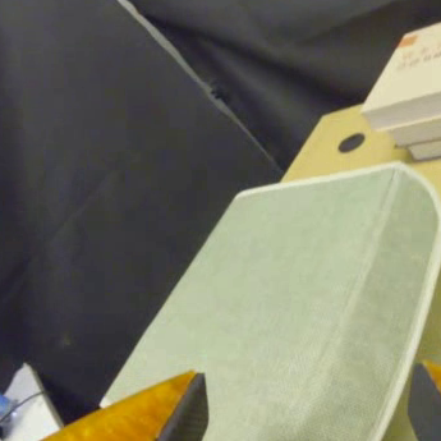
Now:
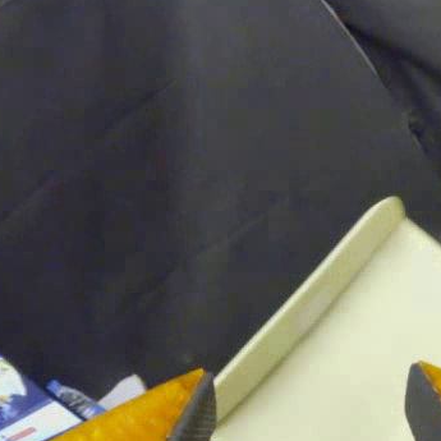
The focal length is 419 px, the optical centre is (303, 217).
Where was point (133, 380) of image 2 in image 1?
[25, 367]
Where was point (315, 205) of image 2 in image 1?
[134, 176]
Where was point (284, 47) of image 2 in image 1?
[88, 45]
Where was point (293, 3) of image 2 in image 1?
[94, 5]
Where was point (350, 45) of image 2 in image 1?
[147, 32]
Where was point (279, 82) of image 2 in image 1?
[87, 75]
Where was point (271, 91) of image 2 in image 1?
[81, 84]
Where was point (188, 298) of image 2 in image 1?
[46, 277]
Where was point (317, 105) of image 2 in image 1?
[122, 89]
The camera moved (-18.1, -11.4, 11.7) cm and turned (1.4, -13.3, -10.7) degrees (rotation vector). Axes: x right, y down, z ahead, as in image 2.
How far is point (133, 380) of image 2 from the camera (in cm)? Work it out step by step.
Match in image 1: (25, 367)
Lens distortion: too large to triangulate
Depth by eye: about 88.3 cm
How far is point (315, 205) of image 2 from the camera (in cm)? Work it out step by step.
Match in image 1: (134, 176)
Lens distortion: too large to triangulate
Depth by eye: about 93.3 cm
